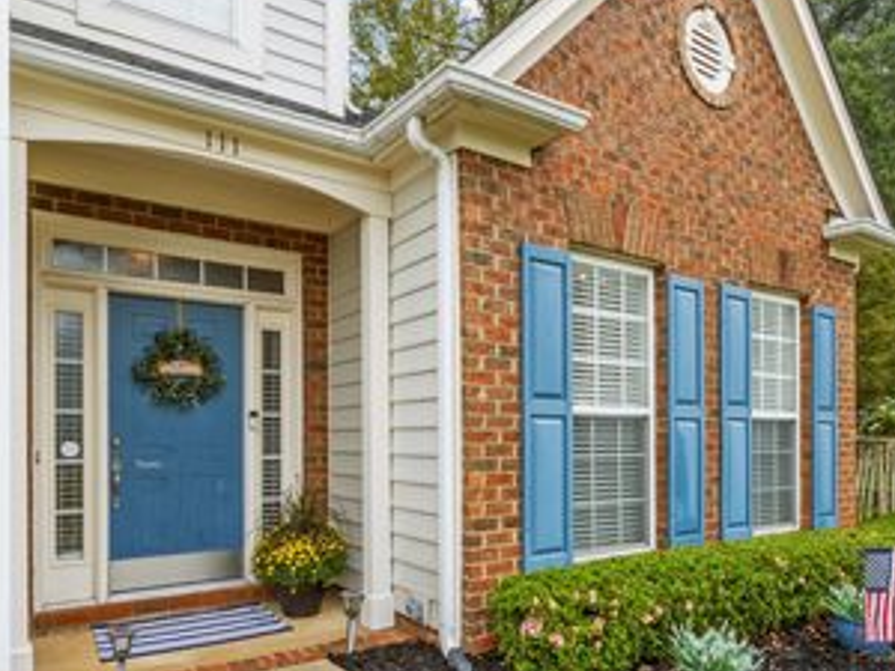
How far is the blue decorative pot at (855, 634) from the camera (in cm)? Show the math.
Edges: (829, 632), (892, 646)
Real span ≈ 42.4 cm
Apparent span = sqrt((892 - 829)^2 + (646 - 632)^2) = 65 px
Focal length ≈ 680 px
Depth = focal length * real span / apparent span = 680 * 42.4 / 65 = 443.6 cm
